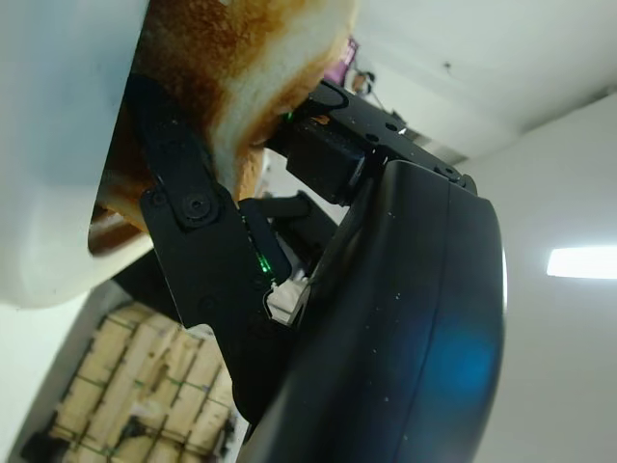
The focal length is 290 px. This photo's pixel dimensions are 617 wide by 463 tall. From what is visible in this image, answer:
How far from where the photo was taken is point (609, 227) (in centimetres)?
224.1

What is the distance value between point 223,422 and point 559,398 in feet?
11.394

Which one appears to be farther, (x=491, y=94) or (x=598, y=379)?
(x=491, y=94)

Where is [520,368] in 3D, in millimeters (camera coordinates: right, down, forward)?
(1925, 1234, 2475)

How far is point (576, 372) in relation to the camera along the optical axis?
206.5cm

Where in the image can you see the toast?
(252, 58)

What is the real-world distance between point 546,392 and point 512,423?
409 mm

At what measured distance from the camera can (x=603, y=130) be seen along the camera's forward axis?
257.8 cm

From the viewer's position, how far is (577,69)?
2.625 m

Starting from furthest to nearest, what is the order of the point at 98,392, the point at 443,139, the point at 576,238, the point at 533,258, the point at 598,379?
the point at 443,139 > the point at 98,392 > the point at 533,258 > the point at 576,238 > the point at 598,379

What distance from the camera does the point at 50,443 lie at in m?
2.907

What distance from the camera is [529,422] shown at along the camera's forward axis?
7.303 feet

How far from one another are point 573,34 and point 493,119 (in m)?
1.219

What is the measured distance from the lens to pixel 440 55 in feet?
10.046

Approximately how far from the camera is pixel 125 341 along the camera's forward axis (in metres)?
3.399

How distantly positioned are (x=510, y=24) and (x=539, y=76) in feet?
2.271

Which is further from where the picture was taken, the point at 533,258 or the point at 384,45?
the point at 384,45

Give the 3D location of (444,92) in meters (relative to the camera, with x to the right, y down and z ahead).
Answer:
(1.757, -1.608, 3.454)
